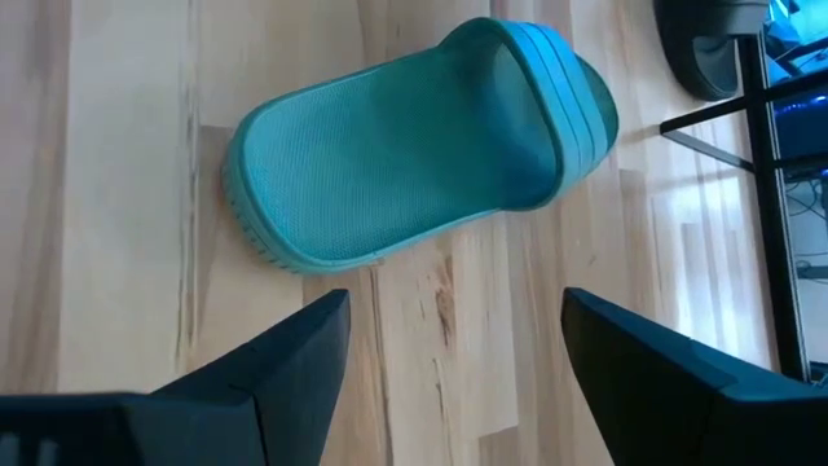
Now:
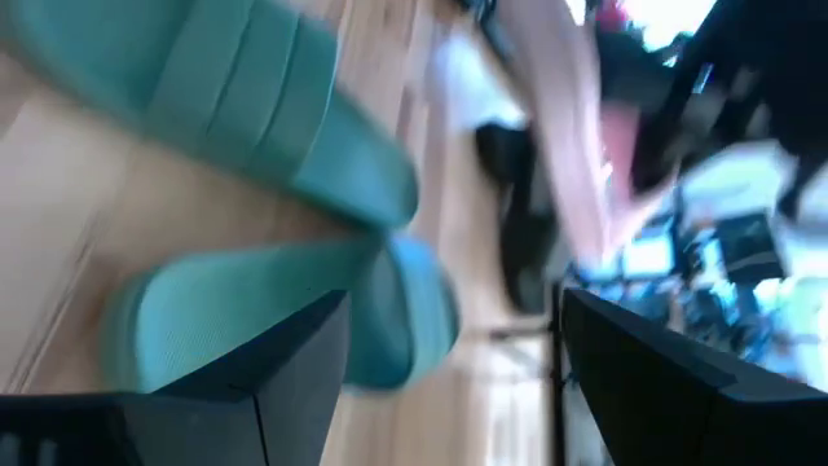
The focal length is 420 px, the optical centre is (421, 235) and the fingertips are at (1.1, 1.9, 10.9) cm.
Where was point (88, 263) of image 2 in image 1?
[199, 136]
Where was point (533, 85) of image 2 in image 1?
out of view
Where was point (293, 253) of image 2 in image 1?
[397, 74]
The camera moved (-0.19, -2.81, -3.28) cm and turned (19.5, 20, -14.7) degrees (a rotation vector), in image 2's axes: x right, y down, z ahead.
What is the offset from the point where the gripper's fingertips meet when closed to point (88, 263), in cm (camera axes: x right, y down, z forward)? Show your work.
Same point in image 1: (199, 136)
Lens distortion: small
Corrected for the turn = (199, 136) rotated by (-19.5, -20, 14.7) degrees = (5, 186)
Parallax in x = 5 - 88 = -83 px
Pixels from centre = 5 - 421 = -416 px
Depth = (focal length * move right - pixels from centre * move ahead) / parallax = (420 * (-0.19) - (-416) * (-3.28)) / (-83) = (-79.8 - 1364.48) / (-83) = -1444.28 / (-83) = 17.4 cm
Right of the camera: about -14.0 cm
Down from the camera: about 1.1 cm
Offset = (right, down, depth) - fingertips = (-14.0, 1.1, 17.4) - (1.1, 1.9, 10.9) = (-15.1, -0.8, 6.5) cm
Between the fingers? no
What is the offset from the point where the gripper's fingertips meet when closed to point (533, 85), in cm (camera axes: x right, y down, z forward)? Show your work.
Same point in image 1: out of view, so can't triangulate
Depth: about 19.4 cm
Right of the camera = (x - centre x) * depth / focal length = (533 - 421) * 19.4 / 420 = 5.2 cm
Down from the camera = (y - centre y) * depth / focal length = (85 - 235) * 19.4 / 420 = -6.9 cm
Offset = (right, down, depth) - fingertips = (5.2, -6.9, 19.4) - (1.1, 1.9, 10.9) = (4.1, -8.8, 8.5) cm
Between the fingers? no
